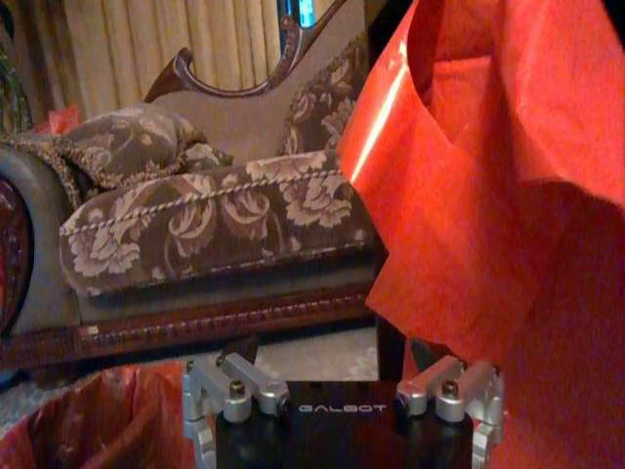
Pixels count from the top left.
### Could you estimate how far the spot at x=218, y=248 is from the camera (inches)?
approximately 35.1 in

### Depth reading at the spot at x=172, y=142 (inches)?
approximately 47.6 in

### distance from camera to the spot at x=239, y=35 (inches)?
approximately 86.4 in

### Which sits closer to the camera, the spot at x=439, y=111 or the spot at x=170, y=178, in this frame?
the spot at x=439, y=111

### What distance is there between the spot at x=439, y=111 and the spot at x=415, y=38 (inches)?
approximately 1.6 in

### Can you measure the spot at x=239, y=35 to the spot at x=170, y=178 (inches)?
approximately 61.9 in

